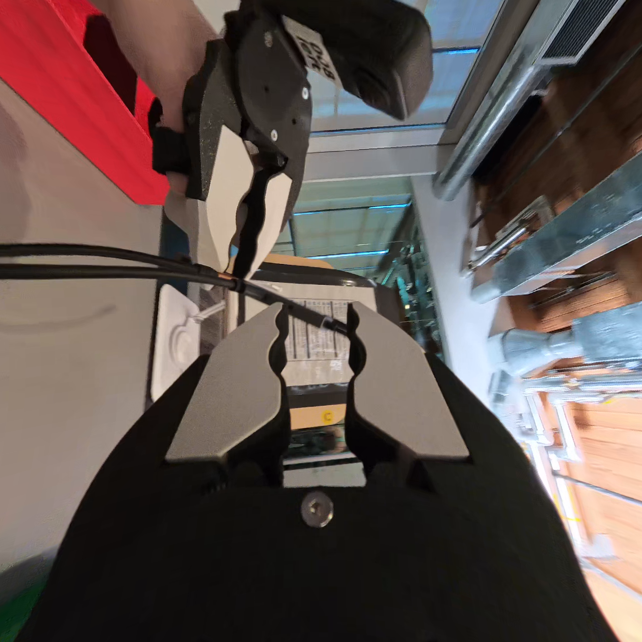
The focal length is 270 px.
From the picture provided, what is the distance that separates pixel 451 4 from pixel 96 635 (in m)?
3.60

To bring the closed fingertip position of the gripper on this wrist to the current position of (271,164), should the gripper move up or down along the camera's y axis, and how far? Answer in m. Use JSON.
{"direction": "up", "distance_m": 0.104}

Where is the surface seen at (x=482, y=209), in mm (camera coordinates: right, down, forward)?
(1978, -1367, 3302)

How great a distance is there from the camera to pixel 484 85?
2754mm

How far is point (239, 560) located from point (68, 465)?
38.3cm

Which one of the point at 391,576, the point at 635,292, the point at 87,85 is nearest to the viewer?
the point at 391,576

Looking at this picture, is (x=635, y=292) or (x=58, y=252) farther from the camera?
(x=635, y=292)

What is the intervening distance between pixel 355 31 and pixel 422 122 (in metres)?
3.94

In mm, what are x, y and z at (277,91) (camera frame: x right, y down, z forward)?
(-26, -136, 159)

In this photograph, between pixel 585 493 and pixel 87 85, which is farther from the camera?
pixel 585 493

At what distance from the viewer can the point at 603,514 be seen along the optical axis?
2.42 metres

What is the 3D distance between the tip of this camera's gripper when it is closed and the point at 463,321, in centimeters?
318.5

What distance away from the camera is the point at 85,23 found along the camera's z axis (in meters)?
0.36

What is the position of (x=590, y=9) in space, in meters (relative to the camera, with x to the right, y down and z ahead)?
(1.587, -1.833, 1.585)

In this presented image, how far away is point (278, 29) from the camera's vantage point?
5.76 inches

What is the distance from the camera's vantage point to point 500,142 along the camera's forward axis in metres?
3.08

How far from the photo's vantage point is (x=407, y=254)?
4.62 metres

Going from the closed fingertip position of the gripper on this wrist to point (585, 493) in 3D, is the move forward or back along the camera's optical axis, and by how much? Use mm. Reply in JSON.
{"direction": "forward", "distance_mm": 2359}

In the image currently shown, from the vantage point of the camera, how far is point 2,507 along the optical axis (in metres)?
0.23

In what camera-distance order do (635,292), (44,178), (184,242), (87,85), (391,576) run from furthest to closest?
(635,292) → (184,242) → (44,178) → (87,85) → (391,576)

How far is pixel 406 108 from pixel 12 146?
373 mm

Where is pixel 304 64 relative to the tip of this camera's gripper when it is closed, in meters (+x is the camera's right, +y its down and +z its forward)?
(-0.009, -0.155, 0.025)

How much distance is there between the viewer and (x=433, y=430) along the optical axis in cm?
6.9

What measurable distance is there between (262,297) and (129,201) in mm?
417

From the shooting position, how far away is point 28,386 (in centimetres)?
26.0

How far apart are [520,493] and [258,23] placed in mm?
215

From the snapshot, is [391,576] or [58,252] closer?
[391,576]
